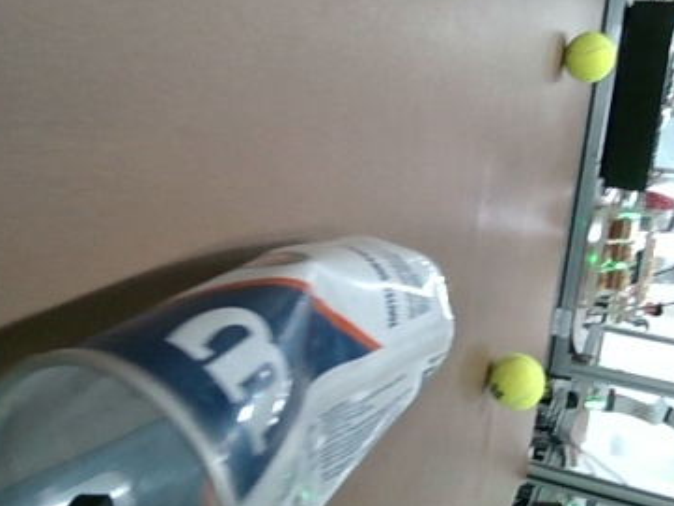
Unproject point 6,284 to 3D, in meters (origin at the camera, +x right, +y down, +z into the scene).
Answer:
(-0.080, 0.008, 0.179)

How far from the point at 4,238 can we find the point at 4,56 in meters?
0.04

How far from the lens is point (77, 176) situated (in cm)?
19.5

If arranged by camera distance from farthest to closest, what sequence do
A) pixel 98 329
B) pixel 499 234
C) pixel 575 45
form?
1. pixel 575 45
2. pixel 499 234
3. pixel 98 329

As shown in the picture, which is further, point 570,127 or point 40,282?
point 570,127

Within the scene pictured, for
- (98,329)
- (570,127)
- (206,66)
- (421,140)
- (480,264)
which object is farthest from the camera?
(570,127)

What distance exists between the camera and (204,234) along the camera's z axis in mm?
255

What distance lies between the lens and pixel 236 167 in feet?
0.88

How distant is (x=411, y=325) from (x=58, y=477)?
0.14 metres

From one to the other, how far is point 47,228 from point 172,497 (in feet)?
0.25

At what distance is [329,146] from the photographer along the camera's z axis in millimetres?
340

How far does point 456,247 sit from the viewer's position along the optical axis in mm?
601

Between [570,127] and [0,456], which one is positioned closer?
[0,456]

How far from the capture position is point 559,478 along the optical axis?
4.913 feet

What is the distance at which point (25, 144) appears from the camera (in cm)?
17.8

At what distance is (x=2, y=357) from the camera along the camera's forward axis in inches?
7.12

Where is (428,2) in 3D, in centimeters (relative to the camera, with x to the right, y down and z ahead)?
(5.5, -15.0, 43.4)

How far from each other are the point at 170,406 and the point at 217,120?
0.12 meters

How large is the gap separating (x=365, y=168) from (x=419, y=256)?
8.0 centimetres

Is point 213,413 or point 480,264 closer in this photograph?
point 213,413

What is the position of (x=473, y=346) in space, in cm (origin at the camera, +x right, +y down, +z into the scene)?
(14.1, 9.7, 74.2)

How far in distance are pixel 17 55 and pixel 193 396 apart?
90mm

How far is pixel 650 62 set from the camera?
6.066 feet
